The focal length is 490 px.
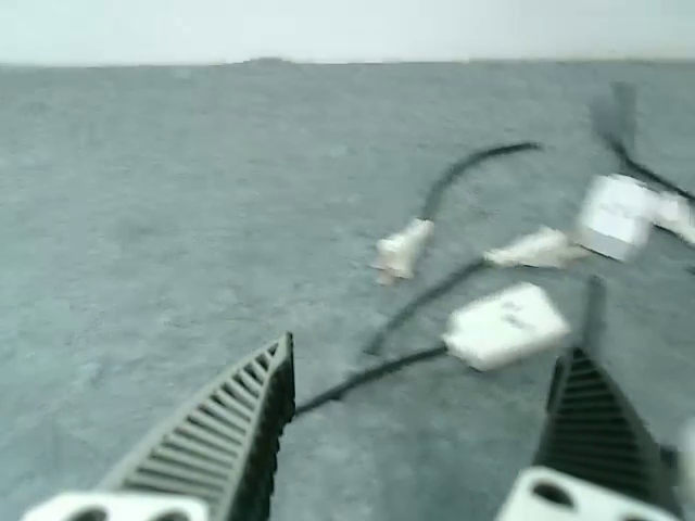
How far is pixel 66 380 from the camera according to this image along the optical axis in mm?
264

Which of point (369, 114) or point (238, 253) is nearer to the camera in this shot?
point (238, 253)

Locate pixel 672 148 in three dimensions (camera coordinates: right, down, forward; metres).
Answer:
(0.233, -0.081, 0.350)

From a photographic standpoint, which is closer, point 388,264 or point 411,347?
point 411,347

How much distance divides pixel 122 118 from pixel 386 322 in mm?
276

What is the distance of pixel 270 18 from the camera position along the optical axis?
403 millimetres

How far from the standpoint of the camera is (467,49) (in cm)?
41.9

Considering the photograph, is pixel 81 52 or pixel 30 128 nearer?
pixel 30 128

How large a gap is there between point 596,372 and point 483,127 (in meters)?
0.303

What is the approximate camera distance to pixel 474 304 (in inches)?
10.16

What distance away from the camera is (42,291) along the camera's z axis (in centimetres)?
29.9

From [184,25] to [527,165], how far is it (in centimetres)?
29.9

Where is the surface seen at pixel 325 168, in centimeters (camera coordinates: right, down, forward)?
(-1.5, -6.7, 35.0)

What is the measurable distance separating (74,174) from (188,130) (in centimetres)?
8.7

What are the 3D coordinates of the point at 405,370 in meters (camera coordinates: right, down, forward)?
(0.032, 0.057, 0.259)

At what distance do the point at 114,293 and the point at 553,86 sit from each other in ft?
1.179

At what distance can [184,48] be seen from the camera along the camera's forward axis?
42.4 cm

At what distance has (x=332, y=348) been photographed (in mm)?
268

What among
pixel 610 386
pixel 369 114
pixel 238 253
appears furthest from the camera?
pixel 369 114

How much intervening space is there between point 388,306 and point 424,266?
36mm

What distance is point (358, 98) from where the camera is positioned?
15.60 inches

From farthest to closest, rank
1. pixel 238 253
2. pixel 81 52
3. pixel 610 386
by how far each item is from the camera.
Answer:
pixel 81 52, pixel 238 253, pixel 610 386

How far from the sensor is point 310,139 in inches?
14.55
